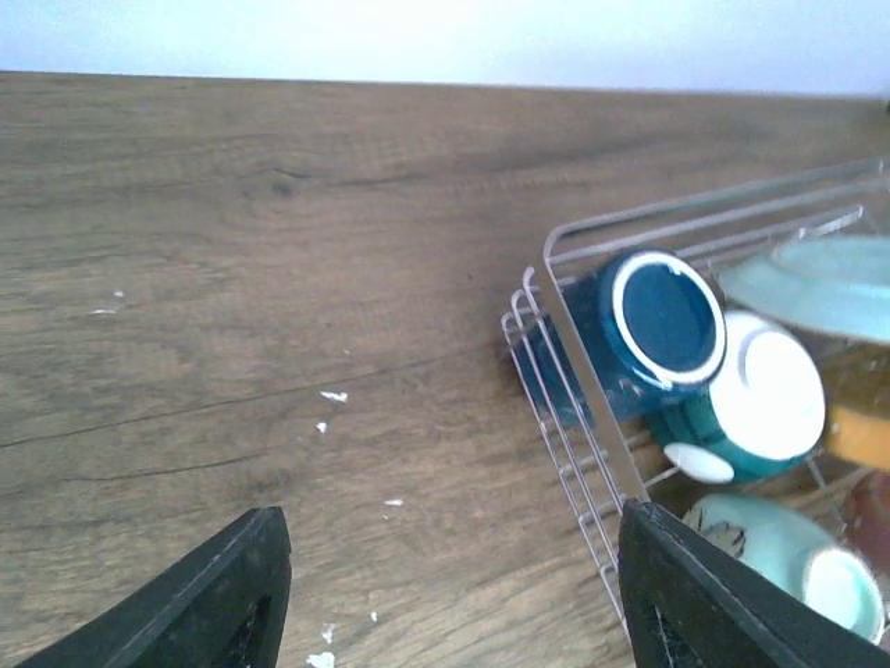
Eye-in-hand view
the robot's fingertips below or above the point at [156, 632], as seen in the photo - Above.
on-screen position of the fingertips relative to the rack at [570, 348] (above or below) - Below.
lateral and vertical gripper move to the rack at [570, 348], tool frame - Right by 0.056 metres / down by 0.041 metres.
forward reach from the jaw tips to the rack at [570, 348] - 0.161 metres.
